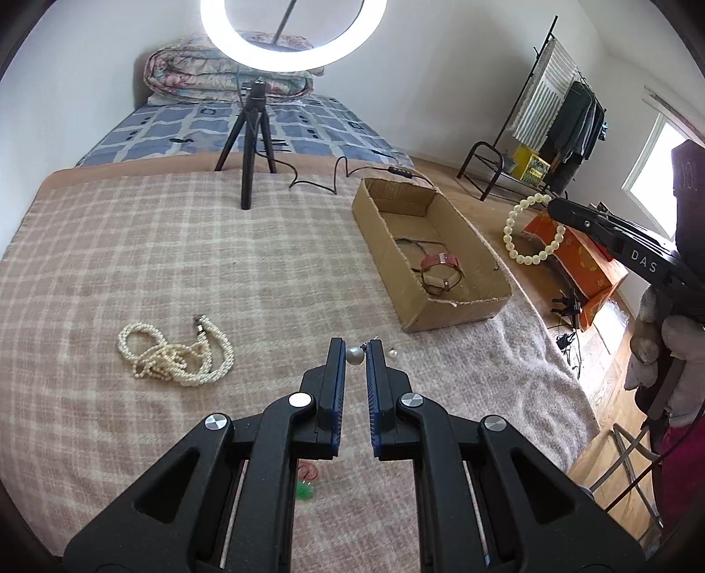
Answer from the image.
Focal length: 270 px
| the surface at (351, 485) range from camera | 18.4 centimeters. |
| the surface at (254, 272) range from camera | 31.0 centimeters. |
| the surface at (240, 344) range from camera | 24.4 centimeters. |
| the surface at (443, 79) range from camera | 147.6 centimeters. |
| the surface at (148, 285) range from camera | 24.6 centimeters. |
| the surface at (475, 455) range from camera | 6.2 centimeters. |
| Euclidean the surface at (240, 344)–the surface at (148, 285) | 13.5 centimeters. |
